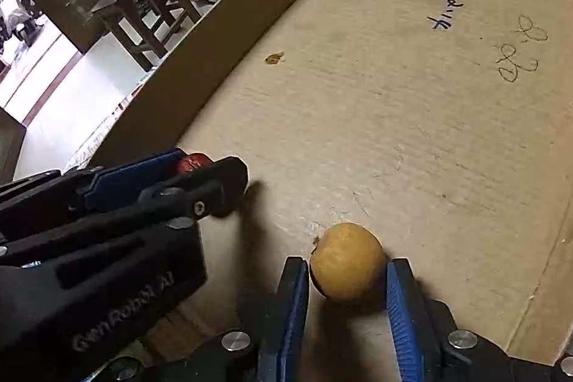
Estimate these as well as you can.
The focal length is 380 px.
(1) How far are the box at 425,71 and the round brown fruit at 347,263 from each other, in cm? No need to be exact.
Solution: Roughly 10 cm in a straight line.
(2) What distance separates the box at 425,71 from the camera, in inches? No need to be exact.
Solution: Estimated at 7 in.
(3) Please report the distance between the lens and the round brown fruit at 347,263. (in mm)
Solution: 116 mm from the camera.
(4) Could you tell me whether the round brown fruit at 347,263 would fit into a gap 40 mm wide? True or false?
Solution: true
